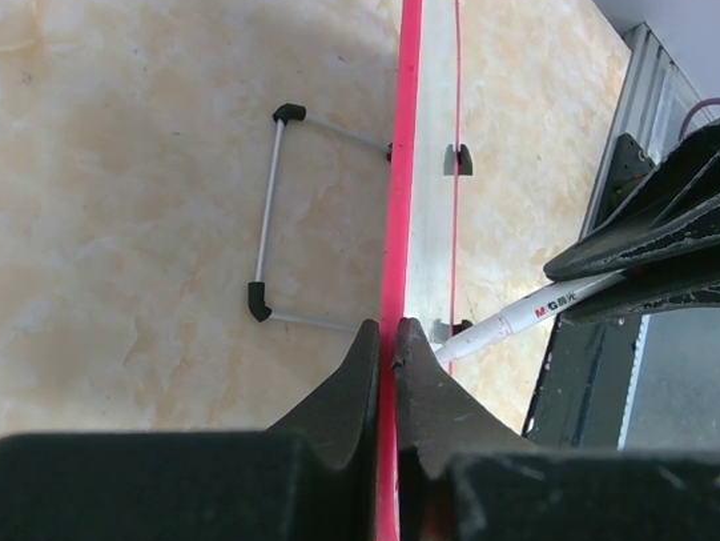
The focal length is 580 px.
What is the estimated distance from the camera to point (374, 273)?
1.427 feet

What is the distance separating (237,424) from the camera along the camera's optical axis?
35.7 centimetres

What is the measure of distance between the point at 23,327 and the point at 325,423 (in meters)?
0.280

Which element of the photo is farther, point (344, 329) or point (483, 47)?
point (483, 47)

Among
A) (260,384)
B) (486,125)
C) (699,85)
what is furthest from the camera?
(699,85)

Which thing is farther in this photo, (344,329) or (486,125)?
(486,125)

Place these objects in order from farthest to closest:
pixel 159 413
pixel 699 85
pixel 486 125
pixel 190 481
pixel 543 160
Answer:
pixel 699 85, pixel 543 160, pixel 486 125, pixel 159 413, pixel 190 481

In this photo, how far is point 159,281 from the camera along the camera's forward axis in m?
0.348

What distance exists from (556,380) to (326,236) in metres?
0.265

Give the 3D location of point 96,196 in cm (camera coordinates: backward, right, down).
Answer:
(-33.8, -15.1, -4.3)

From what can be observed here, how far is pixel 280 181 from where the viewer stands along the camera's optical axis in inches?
15.99

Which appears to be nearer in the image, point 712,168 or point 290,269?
point 712,168

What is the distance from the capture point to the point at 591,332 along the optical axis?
1.850ft

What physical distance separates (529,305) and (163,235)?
0.242m

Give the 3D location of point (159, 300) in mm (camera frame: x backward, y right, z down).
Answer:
(-346, -118, 18)

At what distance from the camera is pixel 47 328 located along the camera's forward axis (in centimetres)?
31.2

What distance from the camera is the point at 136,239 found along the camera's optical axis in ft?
1.134

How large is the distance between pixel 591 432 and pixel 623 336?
11.8cm

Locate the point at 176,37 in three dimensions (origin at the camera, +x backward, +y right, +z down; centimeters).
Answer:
(-38.4, -12.2, -15.4)

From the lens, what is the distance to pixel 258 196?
15.52 inches

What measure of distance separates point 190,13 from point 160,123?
87mm

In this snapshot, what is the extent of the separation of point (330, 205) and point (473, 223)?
0.147m

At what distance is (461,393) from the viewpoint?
0.311 feet
